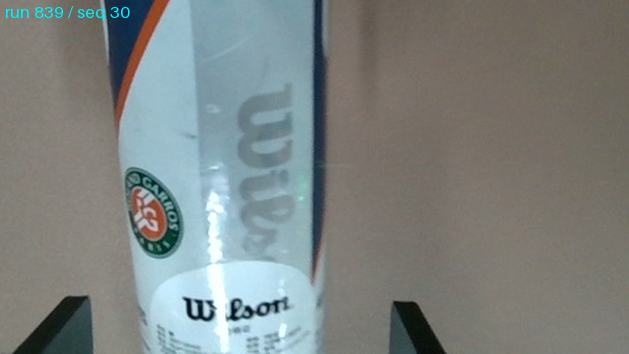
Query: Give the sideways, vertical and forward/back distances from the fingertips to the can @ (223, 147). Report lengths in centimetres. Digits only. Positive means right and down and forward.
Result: -0.4, -6.1, -1.2
